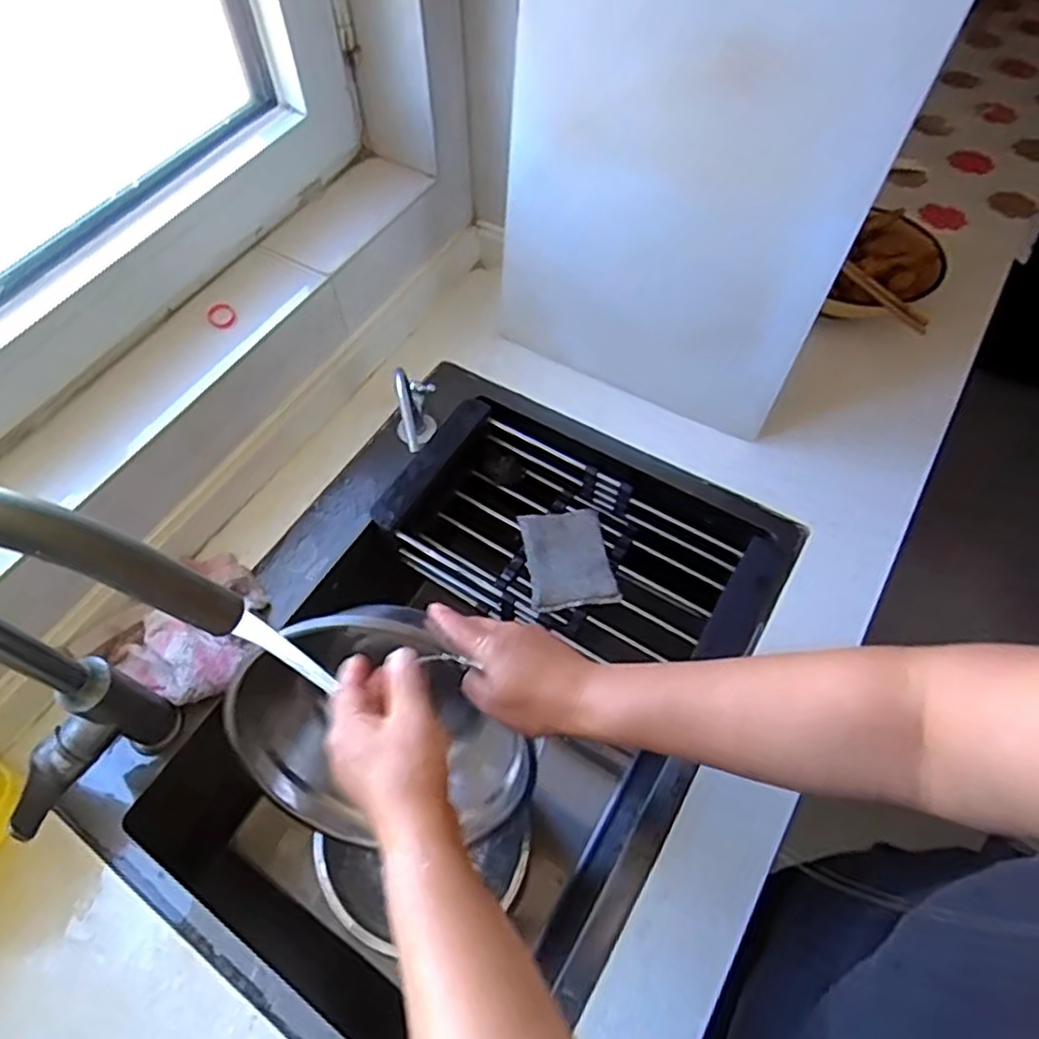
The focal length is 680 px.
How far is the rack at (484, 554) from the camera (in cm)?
72.7
